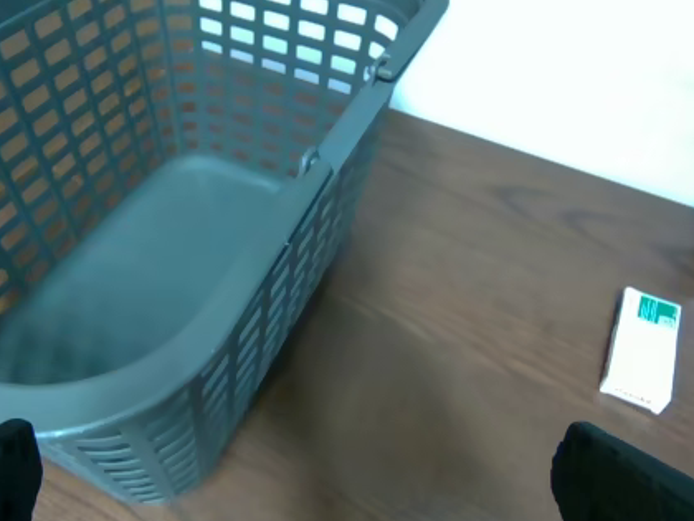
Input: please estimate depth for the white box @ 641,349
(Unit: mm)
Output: 525 mm
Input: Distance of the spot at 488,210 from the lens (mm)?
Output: 664 mm
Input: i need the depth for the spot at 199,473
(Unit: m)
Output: 0.370 m
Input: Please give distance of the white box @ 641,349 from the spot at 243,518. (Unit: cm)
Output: 38.9 cm
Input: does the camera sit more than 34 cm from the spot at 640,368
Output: yes
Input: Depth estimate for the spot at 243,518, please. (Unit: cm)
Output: 40.8 cm
